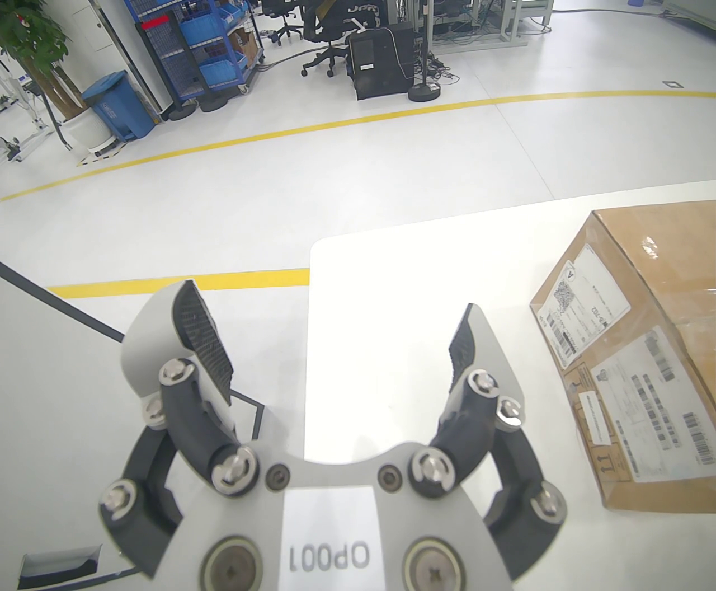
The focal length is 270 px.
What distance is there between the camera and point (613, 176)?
4.182 feet

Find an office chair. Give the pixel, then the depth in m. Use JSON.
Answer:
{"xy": [329, 28], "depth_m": 2.311}

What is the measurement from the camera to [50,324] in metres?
0.308

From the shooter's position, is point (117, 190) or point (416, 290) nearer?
point (416, 290)

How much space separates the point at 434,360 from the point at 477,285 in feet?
0.451

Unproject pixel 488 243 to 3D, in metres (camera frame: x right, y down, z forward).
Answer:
(0.242, -0.078, 0.433)

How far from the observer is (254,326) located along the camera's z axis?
1.122 meters

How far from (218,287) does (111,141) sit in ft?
8.242

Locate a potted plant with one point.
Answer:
(28, 33)

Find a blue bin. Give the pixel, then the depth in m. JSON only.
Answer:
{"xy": [119, 107], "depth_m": 2.292}

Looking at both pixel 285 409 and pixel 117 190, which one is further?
pixel 117 190

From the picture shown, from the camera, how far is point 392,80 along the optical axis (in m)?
2.094

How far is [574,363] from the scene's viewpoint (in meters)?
0.279

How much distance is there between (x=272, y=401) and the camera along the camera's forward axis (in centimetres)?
93.8

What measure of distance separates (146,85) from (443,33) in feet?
10.449

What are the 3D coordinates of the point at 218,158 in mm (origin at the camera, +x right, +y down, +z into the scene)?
(-926, -1007, 2002)

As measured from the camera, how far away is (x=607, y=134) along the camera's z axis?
1461 mm

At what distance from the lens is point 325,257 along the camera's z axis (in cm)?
47.6

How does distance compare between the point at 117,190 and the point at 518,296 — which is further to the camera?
the point at 117,190

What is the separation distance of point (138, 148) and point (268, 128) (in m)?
1.354
